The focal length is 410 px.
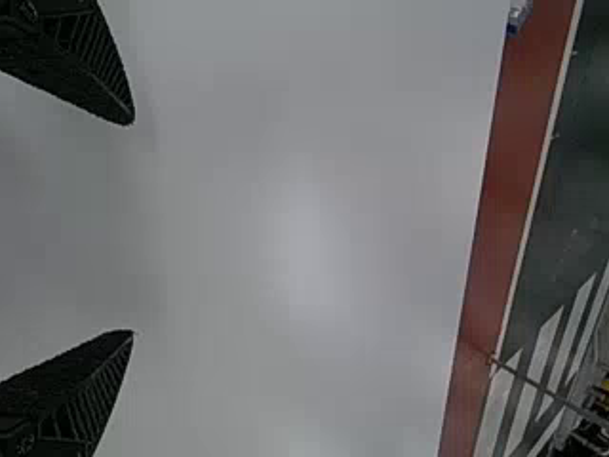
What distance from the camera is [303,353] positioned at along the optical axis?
389 millimetres

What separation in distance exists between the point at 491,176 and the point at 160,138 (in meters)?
2.40

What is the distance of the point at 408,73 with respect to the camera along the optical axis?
0.35 meters

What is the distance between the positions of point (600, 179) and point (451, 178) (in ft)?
13.94

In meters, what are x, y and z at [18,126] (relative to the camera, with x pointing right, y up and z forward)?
(-0.134, 0.048, 0.188)

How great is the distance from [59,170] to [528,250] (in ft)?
11.39

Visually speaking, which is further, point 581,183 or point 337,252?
point 581,183

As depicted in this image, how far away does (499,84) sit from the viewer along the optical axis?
2055 millimetres

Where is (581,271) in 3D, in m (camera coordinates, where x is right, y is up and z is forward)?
(2.956, -0.458, 4.424)

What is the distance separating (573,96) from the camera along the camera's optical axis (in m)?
2.73

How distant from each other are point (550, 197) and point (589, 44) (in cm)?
104.7

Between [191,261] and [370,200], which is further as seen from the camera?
[370,200]

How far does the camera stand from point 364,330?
1.460 feet

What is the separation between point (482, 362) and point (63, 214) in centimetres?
361.3

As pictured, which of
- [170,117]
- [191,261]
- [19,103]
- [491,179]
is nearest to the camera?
[19,103]

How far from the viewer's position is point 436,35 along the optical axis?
1.171ft

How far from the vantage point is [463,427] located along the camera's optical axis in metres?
3.49

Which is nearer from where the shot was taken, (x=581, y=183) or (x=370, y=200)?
(x=370, y=200)

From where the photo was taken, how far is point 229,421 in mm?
353

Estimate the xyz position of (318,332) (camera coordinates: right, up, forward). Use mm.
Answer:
(13, -99, 392)

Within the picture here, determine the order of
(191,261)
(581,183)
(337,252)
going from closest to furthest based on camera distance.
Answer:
1. (191,261)
2. (337,252)
3. (581,183)

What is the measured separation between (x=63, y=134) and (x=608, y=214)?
539.4cm

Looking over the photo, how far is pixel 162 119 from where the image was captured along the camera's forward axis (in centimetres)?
23.1
